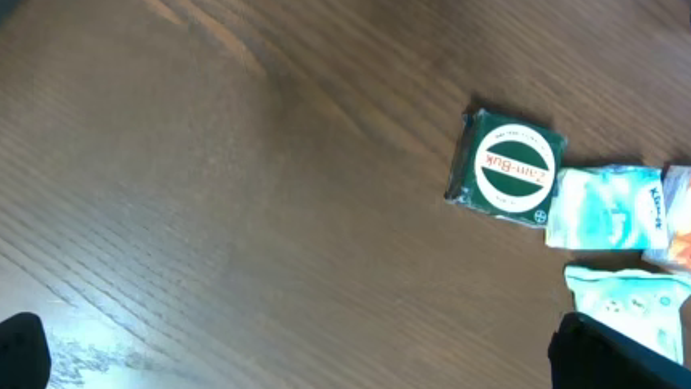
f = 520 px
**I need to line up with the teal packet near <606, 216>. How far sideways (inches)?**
7.9 in to the right.

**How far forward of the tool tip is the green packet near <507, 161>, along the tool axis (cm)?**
Around 22.5 cm.

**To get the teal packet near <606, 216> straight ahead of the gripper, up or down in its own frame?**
Down.

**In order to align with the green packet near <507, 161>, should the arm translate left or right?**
Right.

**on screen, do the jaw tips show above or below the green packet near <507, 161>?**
Below.

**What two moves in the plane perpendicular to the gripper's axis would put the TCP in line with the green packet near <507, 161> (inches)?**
5.3 in to the right, then 2.9 in down.

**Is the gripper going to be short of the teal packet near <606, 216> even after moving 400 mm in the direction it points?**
No.

